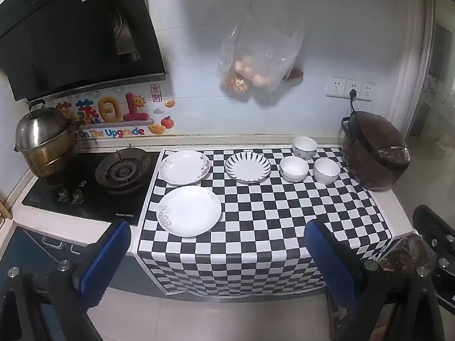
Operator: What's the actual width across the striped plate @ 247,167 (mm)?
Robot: Approx. 185 millimeters
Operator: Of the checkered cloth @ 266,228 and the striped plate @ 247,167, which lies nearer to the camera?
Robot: The checkered cloth
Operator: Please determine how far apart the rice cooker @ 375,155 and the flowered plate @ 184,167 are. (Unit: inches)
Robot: Approx. 29.5 inches
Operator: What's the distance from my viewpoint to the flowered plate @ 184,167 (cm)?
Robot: Approx. 87.0 centimeters
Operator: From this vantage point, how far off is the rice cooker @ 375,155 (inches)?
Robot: Approx. 23.3 inches
